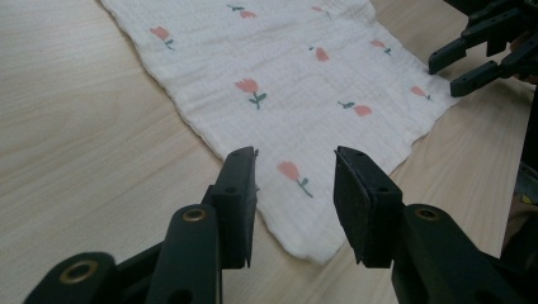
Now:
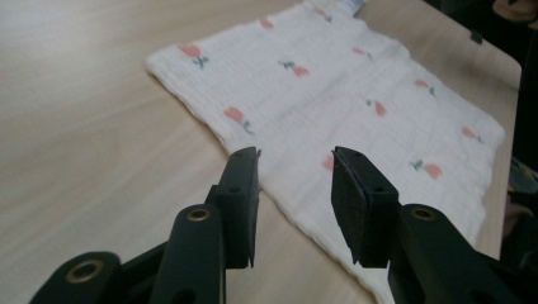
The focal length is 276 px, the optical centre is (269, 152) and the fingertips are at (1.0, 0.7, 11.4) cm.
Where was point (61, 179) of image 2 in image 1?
[60, 132]
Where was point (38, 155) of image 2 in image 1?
[40, 109]
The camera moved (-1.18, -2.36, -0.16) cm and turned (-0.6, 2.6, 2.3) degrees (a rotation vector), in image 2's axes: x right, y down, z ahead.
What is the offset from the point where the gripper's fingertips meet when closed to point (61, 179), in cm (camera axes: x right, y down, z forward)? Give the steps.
Match in image 1: (60, 132)
Lens distortion: small
Corrected for the turn = (60, 132) rotated by (0.6, -2.6, -2.3) degrees = (39, 137)
Parallax in y = 137 - 179 = -42 px
Pixels from centre = 137 - 152 = -15 px
Depth = (focal length * move down - pixels from centre * move ahead) / parallax = (276 * (-2.36) - (-15) * (-0.16)) / (-42) = (-651.36 - 2.4) / (-42) = -653.76 / (-42) = 15.6 cm
Right of the camera = (x - centre x) * depth / focal length = (61 - 269) * 15.6 / 276 = -11.8 cm
Down from the camera = (y - centre y) * depth / focal length = (179 - 152) * 15.6 / 276 = 1.5 cm
From the fingertips = (right, down, depth) - fingertips = (-11.8, 1.5, 15.6) - (1.0, 0.7, 11.4) = (-12.8, 0.8, 4.2) cm
Between the fingers? no
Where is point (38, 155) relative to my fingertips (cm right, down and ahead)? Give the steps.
Match in image 1: (40, 109)
Lens distortion: small
Corrected for the turn = (40, 109) rotated by (0.6, -2.6, -2.3) degrees = (16, 114)
Parallax in y = 114 - 155 = -41 px
Pixels from centre = 114 - 152 = -38 px
Depth = (focal length * move down - pixels from centre * move ahead) / parallax = (276 * (-2.36) - (-38) * (-0.16)) / (-41) = (-651.36 - 6.08) / (-41) = -657.44 / (-41) = 16.0 cm
Right of the camera = (x - centre x) * depth / focal length = (38 - 269) * 16.0 / 276 = -13.4 cm
Down from the camera = (y - centre y) * depth / focal length = (155 - 152) * 16.0 / 276 = 0.2 cm
From the fingertips = (right, down, depth) - fingertips = (-13.4, 0.2, 16.0) - (1.0, 0.7, 11.4) = (-14.4, -0.5, 4.6) cm
Between the fingers? no
